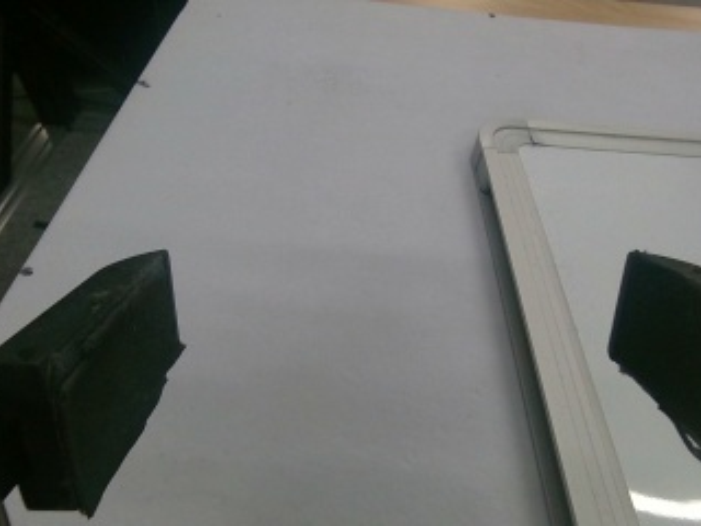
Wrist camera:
In camera coordinates, the surface at <239, 189> has a depth of 19 cm.
As far as I can tell, the surface at <487, 204> is 20 cm from the camera.
The surface at <410, 156> and the surface at <31, 207> are 111 cm apart.
Of the surface at <496, 82> and the surface at <31, 207>, the lower depth value goes to the surface at <496, 82>.
Weighing the surface at <410, 156> against the surface at <222, 419> for camera distance, the nearer is the surface at <222, 419>.
A string stretched from the surface at <487, 204> to the surface at <239, 189> would measure 10 cm.
The depth of the surface at <658, 29> is 33 cm.
